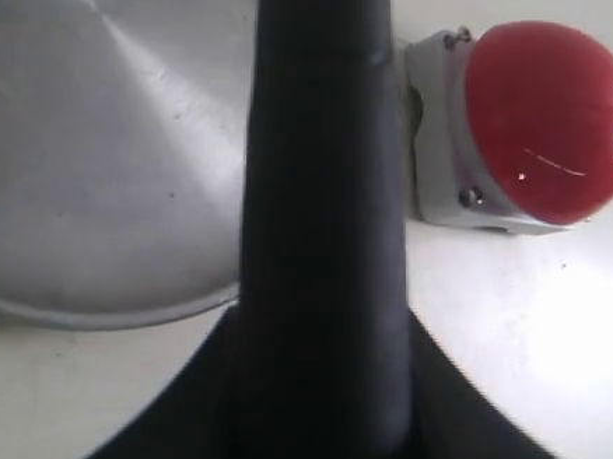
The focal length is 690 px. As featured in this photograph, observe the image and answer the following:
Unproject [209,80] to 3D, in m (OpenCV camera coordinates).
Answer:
(-0.035, -0.053, 0.241)

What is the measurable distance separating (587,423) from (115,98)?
276 mm

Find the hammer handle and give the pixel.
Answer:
[319,144]

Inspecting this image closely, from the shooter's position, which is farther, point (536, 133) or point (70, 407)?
point (536, 133)

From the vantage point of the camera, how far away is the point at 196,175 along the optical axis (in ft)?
0.77

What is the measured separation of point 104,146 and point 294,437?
163mm

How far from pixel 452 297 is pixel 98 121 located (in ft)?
0.56

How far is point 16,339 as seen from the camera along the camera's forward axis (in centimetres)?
19.4

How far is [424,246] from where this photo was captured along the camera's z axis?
299mm

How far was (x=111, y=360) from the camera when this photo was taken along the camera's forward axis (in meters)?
0.21

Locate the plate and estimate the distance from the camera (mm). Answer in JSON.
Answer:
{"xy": [39, 116], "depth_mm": 205}

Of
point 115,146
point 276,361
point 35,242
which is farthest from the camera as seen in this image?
point 115,146

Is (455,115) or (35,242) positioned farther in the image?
(455,115)

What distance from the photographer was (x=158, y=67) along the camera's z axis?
0.758ft

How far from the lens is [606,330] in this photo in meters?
0.38

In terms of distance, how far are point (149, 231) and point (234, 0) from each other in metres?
0.09

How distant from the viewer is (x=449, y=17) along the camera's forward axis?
0.33 m

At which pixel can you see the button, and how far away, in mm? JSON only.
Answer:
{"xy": [550, 119], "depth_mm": 265}

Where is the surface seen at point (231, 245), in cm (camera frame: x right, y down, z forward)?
(-2.5, 0.5, 23.2)

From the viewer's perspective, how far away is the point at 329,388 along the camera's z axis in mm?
73
